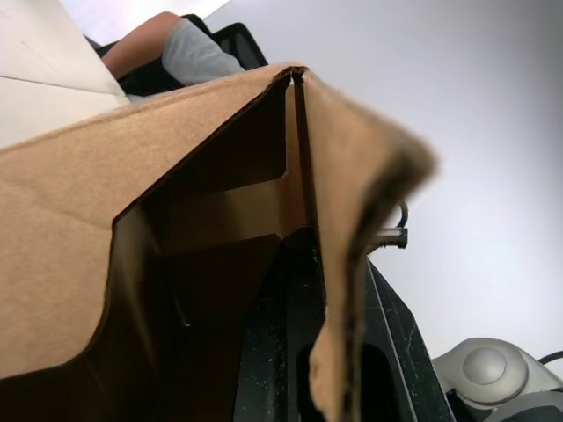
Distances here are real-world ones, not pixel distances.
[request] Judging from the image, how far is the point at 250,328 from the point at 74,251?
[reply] 3.2 cm
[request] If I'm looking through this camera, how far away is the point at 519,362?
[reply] 29.4 cm
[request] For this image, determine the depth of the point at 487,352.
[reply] 30.5 cm
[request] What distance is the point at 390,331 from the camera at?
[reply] 6.3 cm
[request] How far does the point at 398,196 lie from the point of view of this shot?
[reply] 5.3 cm
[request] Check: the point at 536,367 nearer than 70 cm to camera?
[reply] yes
